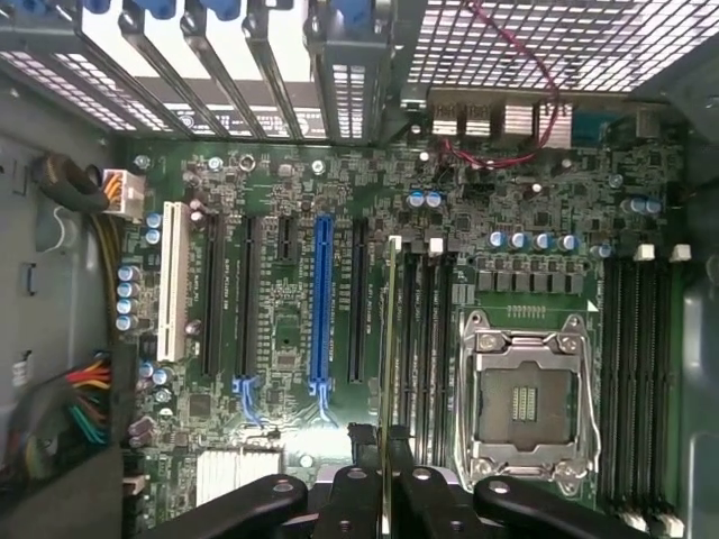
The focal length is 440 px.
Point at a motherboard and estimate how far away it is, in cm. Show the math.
Position in the image: (318, 289)
Opposite edges: (123, 334), (640, 331)
Apparent size = √((640 - 123)² + (334 - 331)²) = 517 px
Actual size ≈ 29.4 cm
Depth = focal length · actual size / apparent size = 440 · 29.4 / 517 = 25.0 cm
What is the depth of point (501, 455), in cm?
24.4
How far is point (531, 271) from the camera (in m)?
0.250
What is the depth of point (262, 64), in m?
0.162
